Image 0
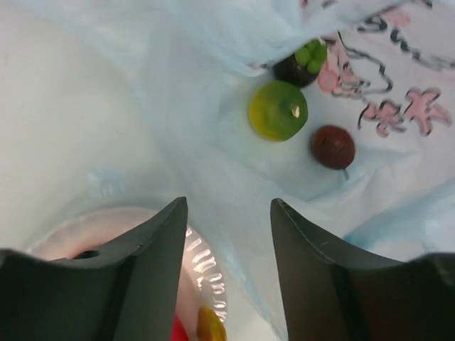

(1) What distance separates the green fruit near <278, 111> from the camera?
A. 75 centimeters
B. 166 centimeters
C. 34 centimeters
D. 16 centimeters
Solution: C
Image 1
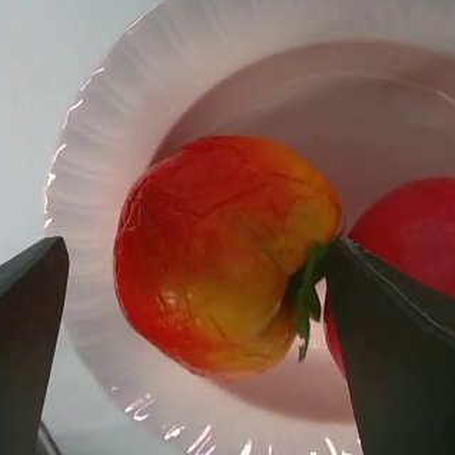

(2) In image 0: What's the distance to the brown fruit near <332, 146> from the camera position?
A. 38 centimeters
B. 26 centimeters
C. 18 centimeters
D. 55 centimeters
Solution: A
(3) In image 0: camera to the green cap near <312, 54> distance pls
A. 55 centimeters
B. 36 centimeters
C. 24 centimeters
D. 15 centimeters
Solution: B
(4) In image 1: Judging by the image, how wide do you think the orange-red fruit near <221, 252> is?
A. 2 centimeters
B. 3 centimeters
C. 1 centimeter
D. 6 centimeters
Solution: D
